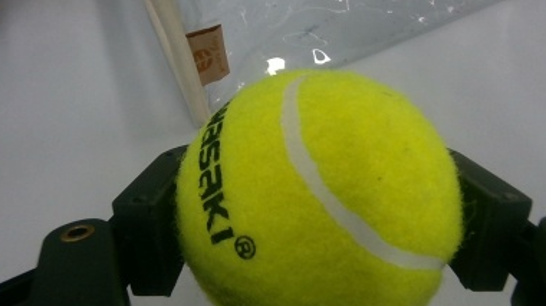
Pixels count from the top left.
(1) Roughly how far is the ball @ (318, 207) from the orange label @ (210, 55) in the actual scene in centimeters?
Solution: 12
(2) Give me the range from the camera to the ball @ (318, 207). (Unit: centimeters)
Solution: 6
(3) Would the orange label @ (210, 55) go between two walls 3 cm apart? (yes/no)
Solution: Yes
